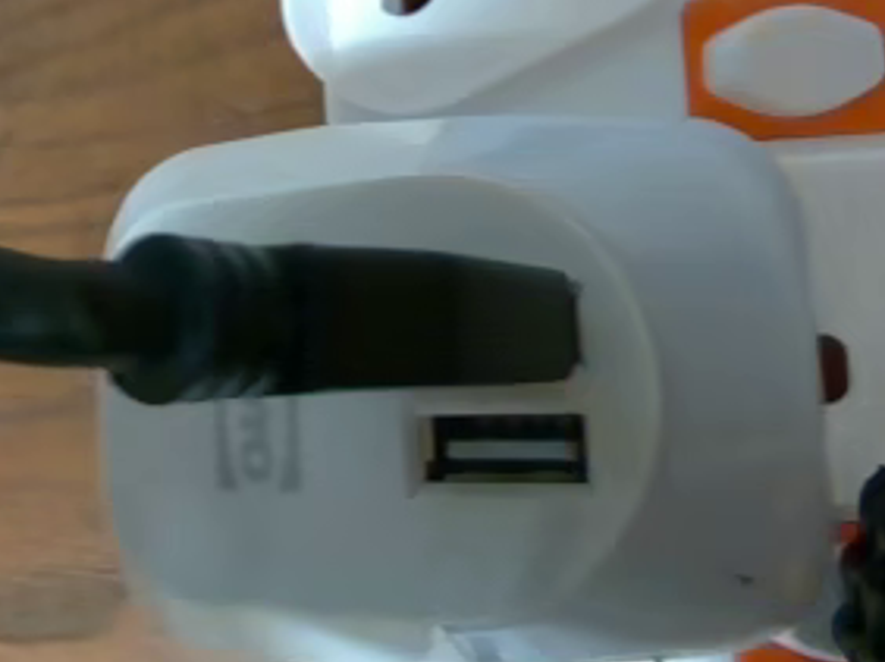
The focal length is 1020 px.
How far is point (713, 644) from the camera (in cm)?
7.9
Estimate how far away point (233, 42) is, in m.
0.164
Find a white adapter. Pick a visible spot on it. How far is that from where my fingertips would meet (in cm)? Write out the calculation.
Where the fingertips would meet: pixel (301, 629), depth ≈ 9.5 cm
White adapter: pixel (575, 522), depth ≈ 7.7 cm
Ahead = object depth - fingertip depth = 7.7 - 9.5 = -1.8 cm
Right of the fingertips ≈ 2.1 cm
Down from the fingertips ≈ -1.5 cm
Total distance = √(ahead² + right² + down²) = √((-1.8)² + 2.1² + (-1.5)²) = 3.1 cm
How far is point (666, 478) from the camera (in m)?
0.075
